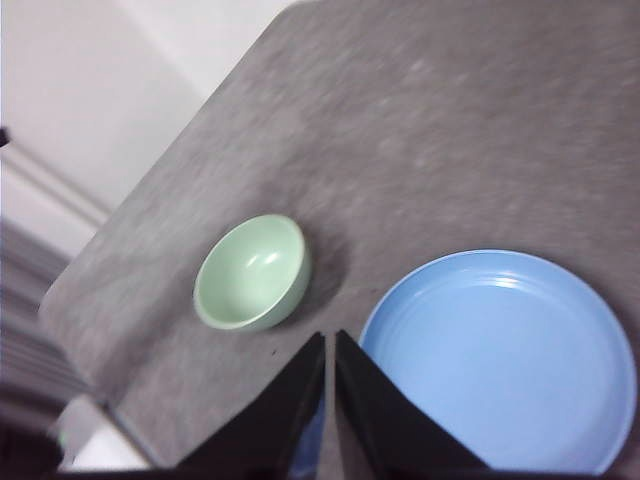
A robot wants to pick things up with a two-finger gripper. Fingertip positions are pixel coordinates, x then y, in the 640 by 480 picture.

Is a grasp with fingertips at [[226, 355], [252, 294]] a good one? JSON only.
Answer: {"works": true}

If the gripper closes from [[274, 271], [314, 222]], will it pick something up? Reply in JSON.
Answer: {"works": true}

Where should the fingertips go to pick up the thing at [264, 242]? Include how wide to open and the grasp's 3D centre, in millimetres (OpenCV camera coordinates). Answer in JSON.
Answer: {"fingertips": [[280, 265], [311, 229]], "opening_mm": 54, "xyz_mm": [-36, 10, 510]}

